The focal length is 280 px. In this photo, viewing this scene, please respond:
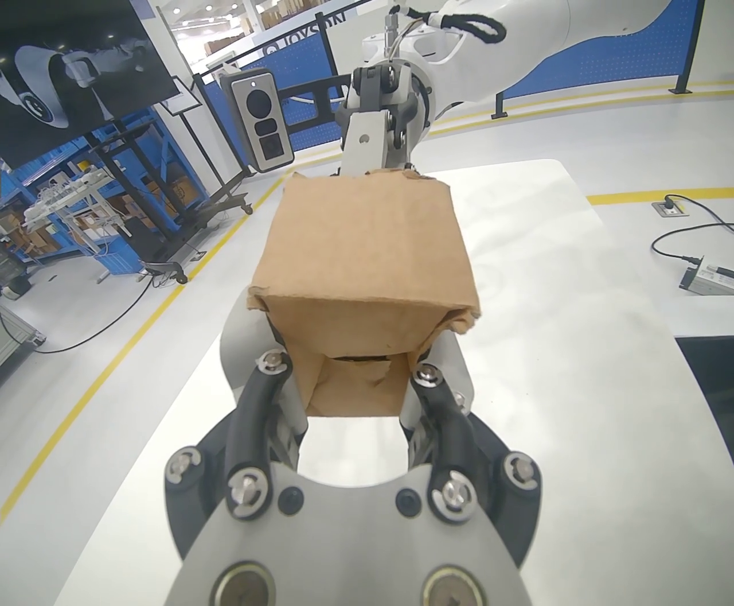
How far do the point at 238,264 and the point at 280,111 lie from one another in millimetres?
1884

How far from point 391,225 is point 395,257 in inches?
0.60

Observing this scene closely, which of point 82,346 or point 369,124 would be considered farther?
point 82,346

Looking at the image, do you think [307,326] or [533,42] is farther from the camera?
[533,42]

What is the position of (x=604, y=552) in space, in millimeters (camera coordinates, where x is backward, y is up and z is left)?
(-174, -178, -185)

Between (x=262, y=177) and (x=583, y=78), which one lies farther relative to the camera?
(x=262, y=177)

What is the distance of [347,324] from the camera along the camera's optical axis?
8.6 cm

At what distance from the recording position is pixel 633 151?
4.931 feet

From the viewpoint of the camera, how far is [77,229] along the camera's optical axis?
2.400 meters

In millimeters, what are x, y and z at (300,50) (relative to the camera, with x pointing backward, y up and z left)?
(-2436, 2409, 466)

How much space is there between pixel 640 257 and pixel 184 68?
403.2 centimetres

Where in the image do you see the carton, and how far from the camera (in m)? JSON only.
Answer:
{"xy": [361, 241], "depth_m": 0.086}

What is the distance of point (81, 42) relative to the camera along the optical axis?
143.9cm

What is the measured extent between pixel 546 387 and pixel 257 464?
305 millimetres

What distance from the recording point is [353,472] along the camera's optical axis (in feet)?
0.859

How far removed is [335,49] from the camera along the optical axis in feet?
7.865

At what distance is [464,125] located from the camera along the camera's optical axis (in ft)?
8.457

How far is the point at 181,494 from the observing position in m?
0.062
